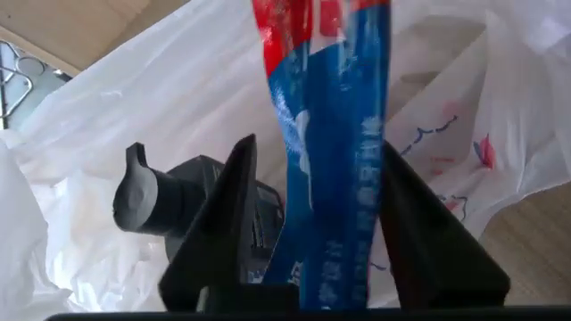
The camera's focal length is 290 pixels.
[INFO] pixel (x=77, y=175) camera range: 21.8 cm
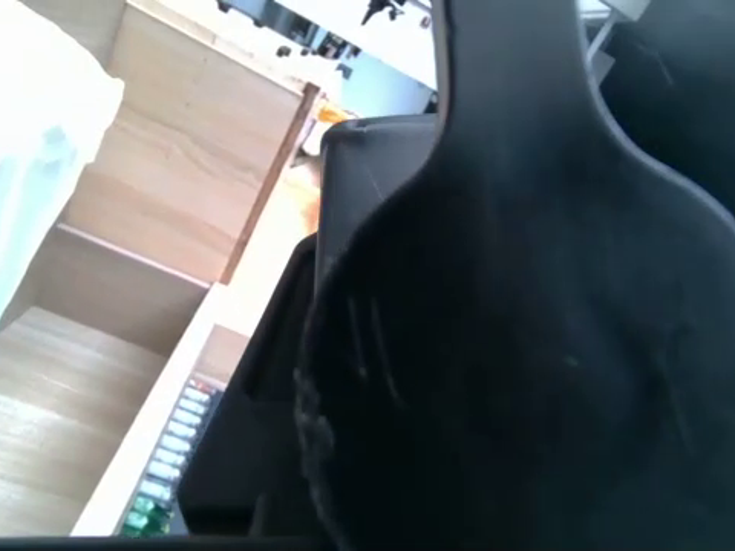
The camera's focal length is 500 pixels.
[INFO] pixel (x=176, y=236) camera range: 73.2 cm
